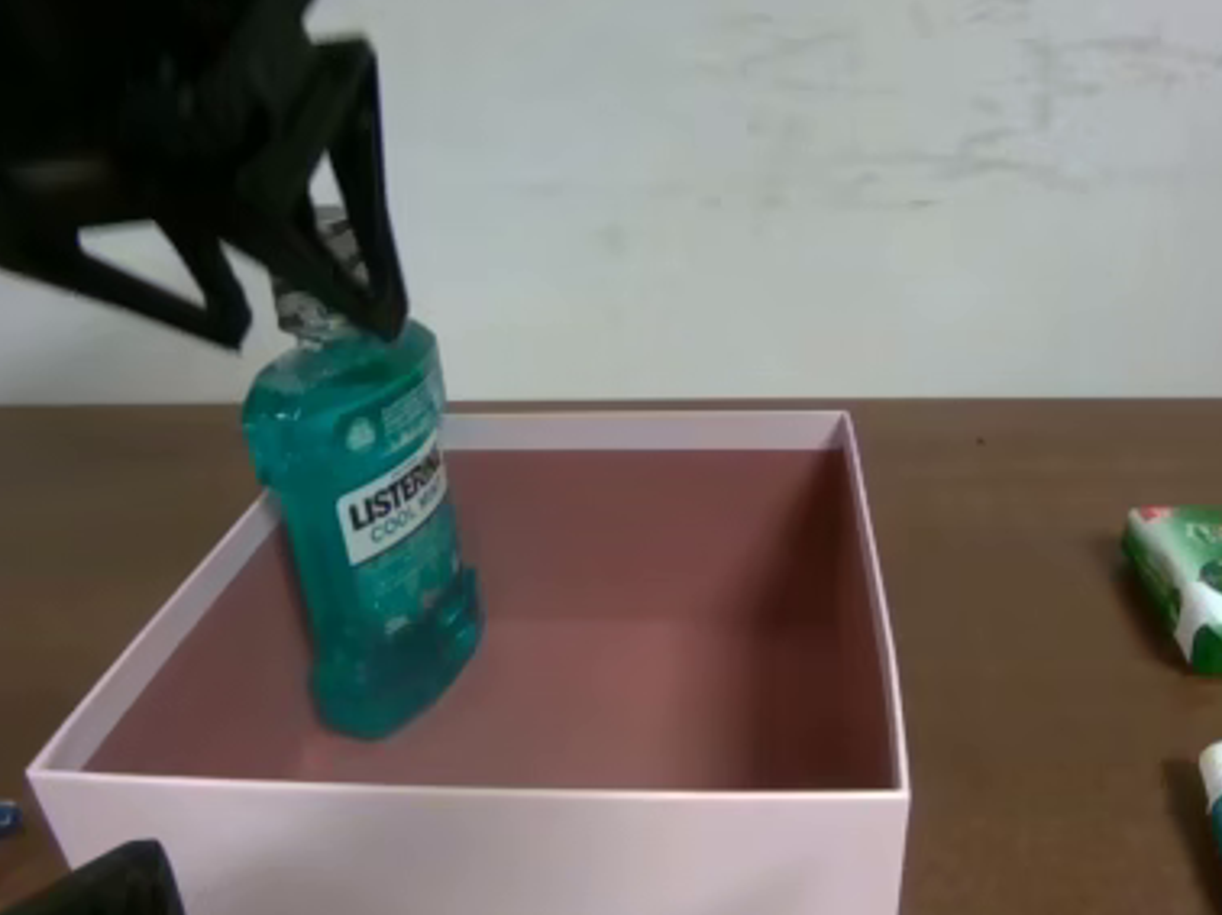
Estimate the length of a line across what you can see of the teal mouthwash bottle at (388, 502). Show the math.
Real span ≈ 5.8 cm
Endpoints: (282, 520), (448, 492)
Span in the image = √((448 - 282)² + (520 - 492)²) = 168 px
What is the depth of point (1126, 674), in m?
0.392
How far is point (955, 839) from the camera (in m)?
0.324
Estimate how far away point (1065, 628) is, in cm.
41.9
